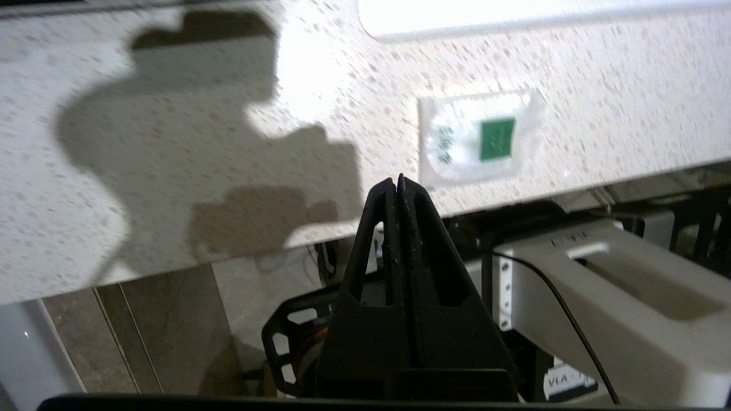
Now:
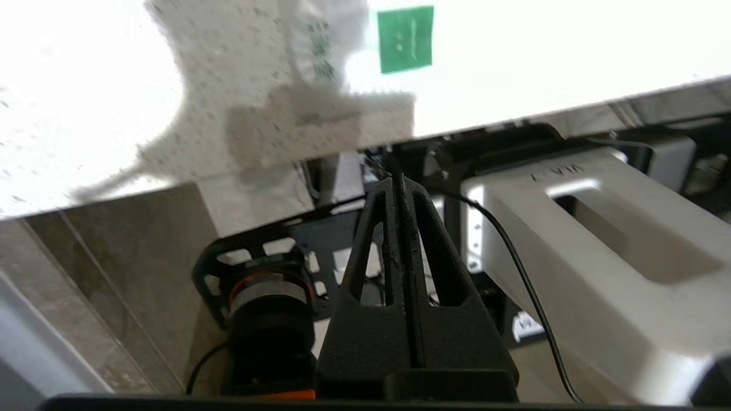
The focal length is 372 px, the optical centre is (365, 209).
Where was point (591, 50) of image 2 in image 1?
[611, 147]
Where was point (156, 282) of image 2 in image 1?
[180, 356]
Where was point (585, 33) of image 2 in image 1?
[607, 136]
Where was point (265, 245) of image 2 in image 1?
[330, 305]
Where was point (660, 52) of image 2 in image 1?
[655, 148]
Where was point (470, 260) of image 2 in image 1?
[502, 319]
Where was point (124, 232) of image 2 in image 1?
[159, 303]
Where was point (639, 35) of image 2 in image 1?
[641, 137]
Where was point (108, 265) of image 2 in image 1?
[147, 335]
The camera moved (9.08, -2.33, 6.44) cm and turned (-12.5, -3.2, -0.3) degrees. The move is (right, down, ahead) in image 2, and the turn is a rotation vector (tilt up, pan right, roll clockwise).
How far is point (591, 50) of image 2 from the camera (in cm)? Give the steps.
In image 1: (611, 147)
Lens distortion: small
Without the rotation = (611, 147) rotated by (12.5, 3.2, 0.3) degrees = (660, 56)
Parallax in x = 660 - 591 = 69 px
Pixels from centre = 660 - 365 = 295 px
Depth = (focal length · move right - pixels from centre · move ahead) / parallax = (372 · 9.08 - 295 · 6.44) / 69 = (3377.76 - 1899.8) / 69 = 1477.96 / 69 = 21.4 cm
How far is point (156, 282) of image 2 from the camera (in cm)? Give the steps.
In image 1: (180, 356)
Lens distortion: small
Without the rotation = (180, 356) rotated by (12.5, 3.2, 0.3) degrees = (214, 265)
Parallax in x = 214 - 156 = 58 px
Pixels from centre = 214 - 365 = -151 px
Depth = (focal length · move right - pixels from centre · move ahead) / parallax = (372 · 9.08 - (-151) · 6.44) / 58 = (3377.76 - (-972.44)) / 58 = 4350.2 / 58 = 75.0 cm
